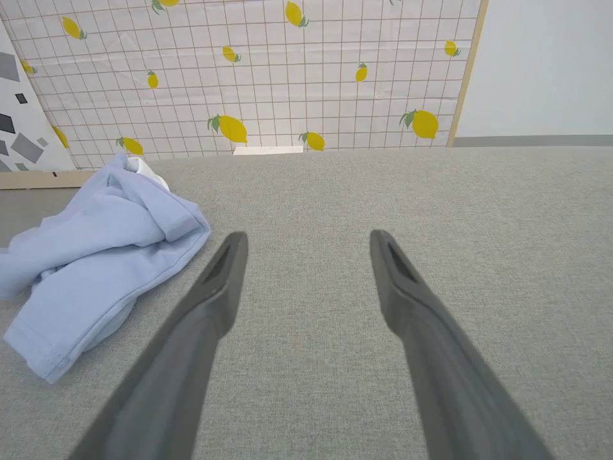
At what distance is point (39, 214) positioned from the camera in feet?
3.24

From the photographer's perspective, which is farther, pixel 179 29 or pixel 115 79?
pixel 115 79

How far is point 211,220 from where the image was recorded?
1.117 ft

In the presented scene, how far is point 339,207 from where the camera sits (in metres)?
0.35

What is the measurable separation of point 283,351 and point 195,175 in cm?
29.4

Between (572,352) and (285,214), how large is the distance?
0.26 m

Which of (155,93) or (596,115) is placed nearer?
(155,93)

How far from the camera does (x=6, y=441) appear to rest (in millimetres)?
188

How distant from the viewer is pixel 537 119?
110.9 centimetres

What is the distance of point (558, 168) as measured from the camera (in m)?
0.41

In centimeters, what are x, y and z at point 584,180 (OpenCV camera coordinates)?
(34.6, -6.2, 38.4)

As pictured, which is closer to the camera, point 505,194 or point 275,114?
point 505,194

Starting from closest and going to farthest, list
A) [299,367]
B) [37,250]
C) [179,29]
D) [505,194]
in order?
[299,367], [37,250], [505,194], [179,29]

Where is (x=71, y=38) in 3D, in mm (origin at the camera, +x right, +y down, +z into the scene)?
(-633, -515, 770)

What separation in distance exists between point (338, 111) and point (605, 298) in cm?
79.3

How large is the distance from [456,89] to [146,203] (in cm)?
91.5

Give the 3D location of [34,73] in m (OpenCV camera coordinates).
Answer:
(-0.784, -0.451, 0.822)

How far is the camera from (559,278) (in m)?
0.26

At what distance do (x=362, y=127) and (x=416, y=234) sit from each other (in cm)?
71.5

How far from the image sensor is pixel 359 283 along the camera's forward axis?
10.52 inches

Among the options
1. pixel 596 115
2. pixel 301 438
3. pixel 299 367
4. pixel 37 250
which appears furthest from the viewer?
pixel 596 115

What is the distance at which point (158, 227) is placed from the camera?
26.7cm

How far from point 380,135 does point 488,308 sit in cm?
80.8
